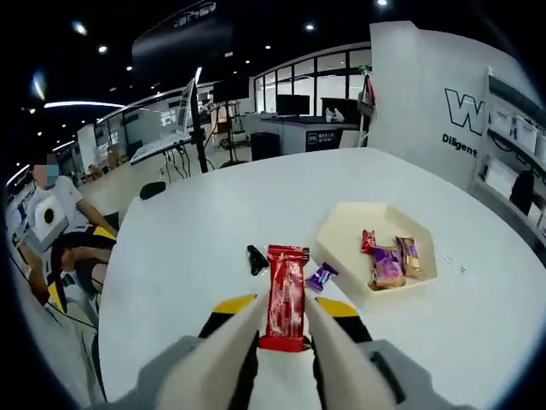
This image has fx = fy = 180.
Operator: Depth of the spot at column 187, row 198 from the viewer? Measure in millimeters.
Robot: 426 mm
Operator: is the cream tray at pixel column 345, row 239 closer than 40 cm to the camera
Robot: Yes
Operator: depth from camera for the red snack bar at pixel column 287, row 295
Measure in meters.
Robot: 0.121 m
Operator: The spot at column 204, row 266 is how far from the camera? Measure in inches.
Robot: 9.8 in
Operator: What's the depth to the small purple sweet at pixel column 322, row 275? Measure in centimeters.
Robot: 22.4 cm
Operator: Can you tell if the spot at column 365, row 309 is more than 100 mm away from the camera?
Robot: Yes
